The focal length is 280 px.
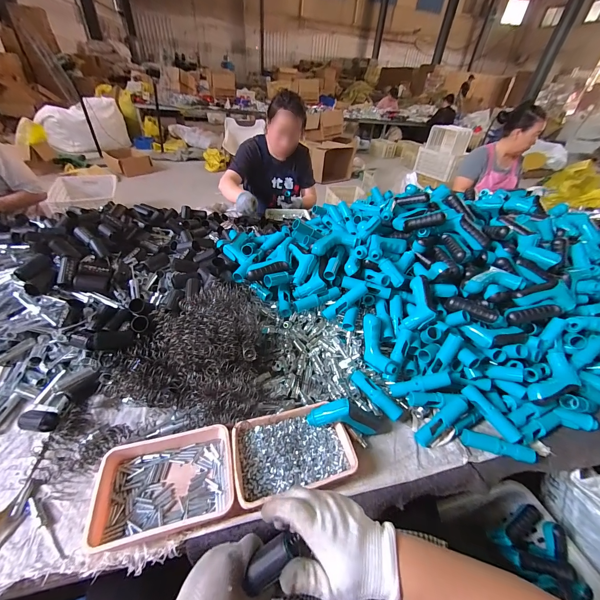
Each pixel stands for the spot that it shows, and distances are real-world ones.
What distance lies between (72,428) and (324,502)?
1.587 ft

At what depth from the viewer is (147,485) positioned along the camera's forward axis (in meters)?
0.456

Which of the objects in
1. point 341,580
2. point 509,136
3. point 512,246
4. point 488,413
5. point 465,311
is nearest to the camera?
point 341,580

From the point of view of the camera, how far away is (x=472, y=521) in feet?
2.556

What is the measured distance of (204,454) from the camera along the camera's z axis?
0.500 m

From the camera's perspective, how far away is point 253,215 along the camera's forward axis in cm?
112.8

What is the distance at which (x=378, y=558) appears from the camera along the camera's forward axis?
288 millimetres

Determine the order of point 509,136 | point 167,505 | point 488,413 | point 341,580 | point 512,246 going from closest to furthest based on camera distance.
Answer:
point 341,580, point 167,505, point 488,413, point 512,246, point 509,136

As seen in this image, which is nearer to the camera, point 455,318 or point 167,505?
point 167,505

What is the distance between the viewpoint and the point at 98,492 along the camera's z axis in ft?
1.376

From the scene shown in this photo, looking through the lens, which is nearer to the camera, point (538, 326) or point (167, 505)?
point (167, 505)

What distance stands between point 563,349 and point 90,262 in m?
1.188

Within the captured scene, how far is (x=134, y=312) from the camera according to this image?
598mm

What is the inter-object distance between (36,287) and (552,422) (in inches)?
44.12

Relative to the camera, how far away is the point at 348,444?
1.632 ft

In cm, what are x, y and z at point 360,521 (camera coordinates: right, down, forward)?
(6.8, 24.9, 31.3)

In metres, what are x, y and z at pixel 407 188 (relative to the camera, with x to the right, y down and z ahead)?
(0.410, -0.425, 1.060)

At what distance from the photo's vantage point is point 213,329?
0.535 meters

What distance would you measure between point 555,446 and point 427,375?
0.901 ft

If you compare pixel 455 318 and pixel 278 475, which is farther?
pixel 455 318

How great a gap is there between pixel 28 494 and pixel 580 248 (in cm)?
128.5

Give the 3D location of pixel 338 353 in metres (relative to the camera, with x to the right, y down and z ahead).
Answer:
(0.090, 0.125, 0.656)

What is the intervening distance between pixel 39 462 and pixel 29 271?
37.7 cm
